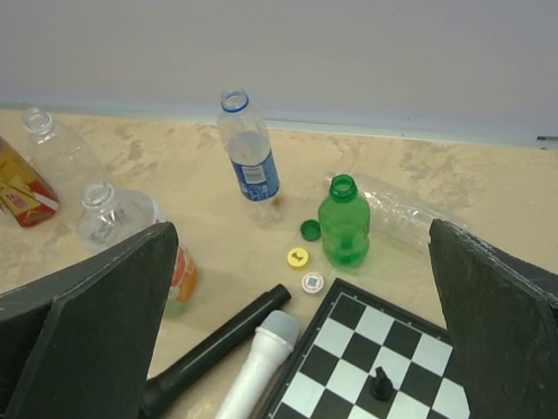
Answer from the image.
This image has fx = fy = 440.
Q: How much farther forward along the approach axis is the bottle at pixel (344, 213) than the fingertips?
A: 20.6 centimeters.
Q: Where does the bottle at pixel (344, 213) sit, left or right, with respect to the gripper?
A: Right.
